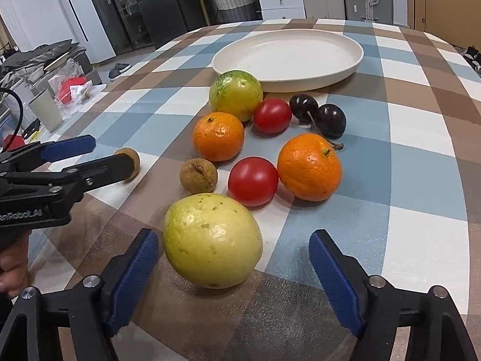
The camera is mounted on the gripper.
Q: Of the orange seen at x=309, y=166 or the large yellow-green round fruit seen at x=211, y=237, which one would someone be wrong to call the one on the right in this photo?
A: the large yellow-green round fruit
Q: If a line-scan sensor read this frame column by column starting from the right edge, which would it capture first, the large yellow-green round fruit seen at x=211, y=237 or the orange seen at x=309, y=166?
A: the orange
